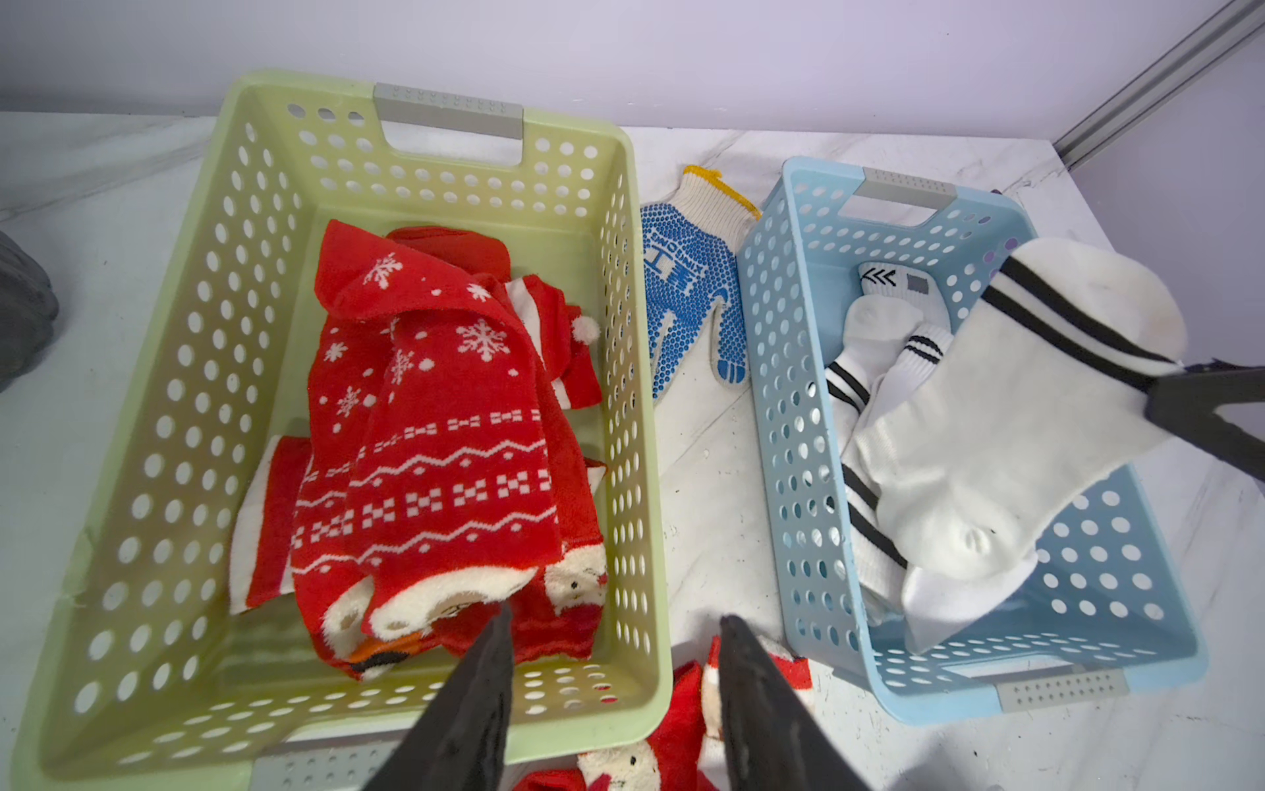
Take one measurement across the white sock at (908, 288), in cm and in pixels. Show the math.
Physical span ≈ 8.1 cm
Edges: (859, 267), (946, 305)
Apparent span = sqrt((946 - 859)^2 + (305 - 267)^2) = 95 px
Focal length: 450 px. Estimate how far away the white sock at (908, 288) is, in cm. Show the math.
Depth = focal length * physical span / apparent span = 450 * 8.1 / 95 = 38.4 cm
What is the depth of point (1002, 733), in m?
0.28
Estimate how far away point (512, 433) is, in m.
0.19
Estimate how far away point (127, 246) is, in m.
0.27
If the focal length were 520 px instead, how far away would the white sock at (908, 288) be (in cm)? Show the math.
Depth = focal length * physical span / apparent span = 520 * 8.1 / 95 = 44.3 cm
